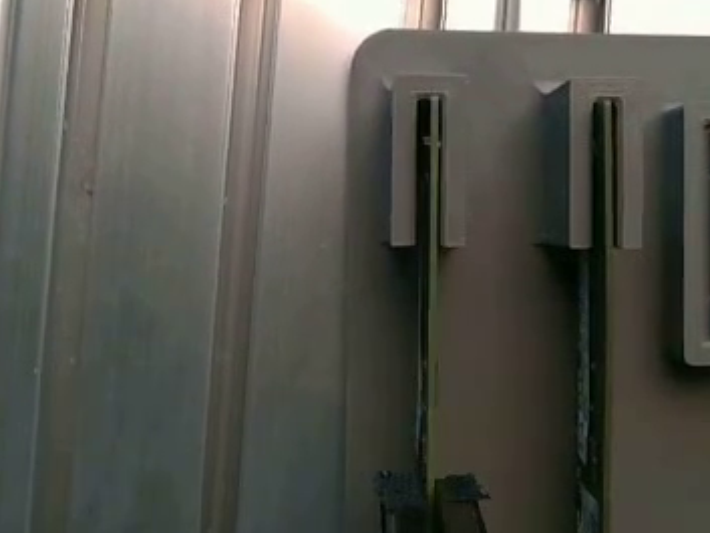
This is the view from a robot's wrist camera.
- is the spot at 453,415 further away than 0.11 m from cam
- Yep.
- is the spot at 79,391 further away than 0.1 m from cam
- Yep.
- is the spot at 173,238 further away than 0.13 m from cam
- Yep.
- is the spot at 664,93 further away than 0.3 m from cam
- Nope.
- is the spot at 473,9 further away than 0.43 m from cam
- Nope.
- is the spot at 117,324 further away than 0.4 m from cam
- Nope.
